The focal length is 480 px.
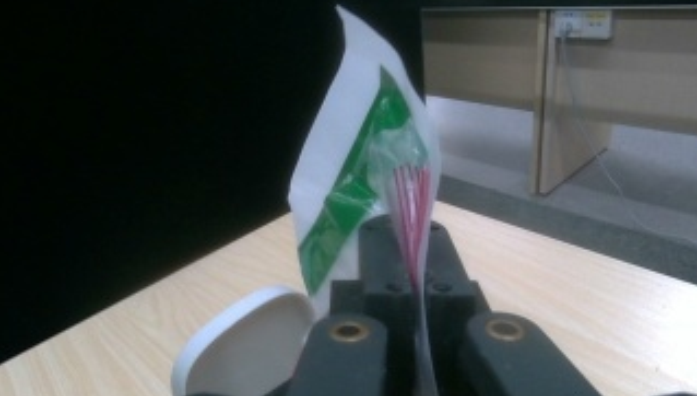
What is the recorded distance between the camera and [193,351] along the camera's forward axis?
7.32 inches

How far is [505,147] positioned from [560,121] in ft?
1.82

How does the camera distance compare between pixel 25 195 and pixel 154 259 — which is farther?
pixel 154 259

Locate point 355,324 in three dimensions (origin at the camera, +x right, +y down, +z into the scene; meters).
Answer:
(0.001, 0.019, 0.071)

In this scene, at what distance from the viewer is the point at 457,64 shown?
1897 mm

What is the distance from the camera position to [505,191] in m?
1.93

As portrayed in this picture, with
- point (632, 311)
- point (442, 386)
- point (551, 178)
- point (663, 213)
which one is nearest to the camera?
point (442, 386)

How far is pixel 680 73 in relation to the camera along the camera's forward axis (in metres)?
1.39

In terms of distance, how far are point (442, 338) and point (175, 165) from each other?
34.86 inches

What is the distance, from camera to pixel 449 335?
0.255ft

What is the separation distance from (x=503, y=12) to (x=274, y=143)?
41.92 inches

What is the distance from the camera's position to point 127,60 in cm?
79.9

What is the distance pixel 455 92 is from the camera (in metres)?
1.97

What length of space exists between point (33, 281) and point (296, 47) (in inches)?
25.77

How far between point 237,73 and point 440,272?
36.15 inches

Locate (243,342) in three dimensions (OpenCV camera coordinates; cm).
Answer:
(-4.5, 6.2, 20.1)

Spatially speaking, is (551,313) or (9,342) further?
(9,342)

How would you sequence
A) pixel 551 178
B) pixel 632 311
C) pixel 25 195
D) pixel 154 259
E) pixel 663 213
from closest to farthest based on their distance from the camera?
pixel 632 311
pixel 25 195
pixel 154 259
pixel 663 213
pixel 551 178

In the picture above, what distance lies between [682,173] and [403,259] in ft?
7.16

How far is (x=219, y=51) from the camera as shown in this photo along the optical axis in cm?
90.2

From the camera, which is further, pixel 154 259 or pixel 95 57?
pixel 154 259

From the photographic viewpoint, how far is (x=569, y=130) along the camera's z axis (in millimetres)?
1814

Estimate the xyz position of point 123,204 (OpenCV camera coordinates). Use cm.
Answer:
(-39.8, 1.2, 84.4)
